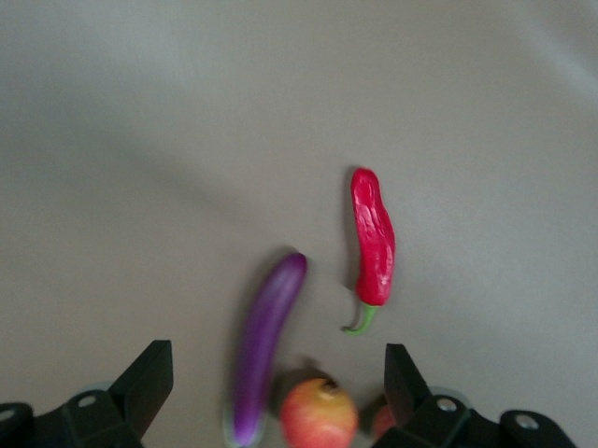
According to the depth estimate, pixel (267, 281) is 35 cm from the camera.
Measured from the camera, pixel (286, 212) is 37 cm away.
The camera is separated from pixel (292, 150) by 36 cm.
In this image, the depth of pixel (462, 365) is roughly 41 cm.
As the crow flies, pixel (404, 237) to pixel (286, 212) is 13 cm.
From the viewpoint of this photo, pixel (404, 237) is 38 cm away.
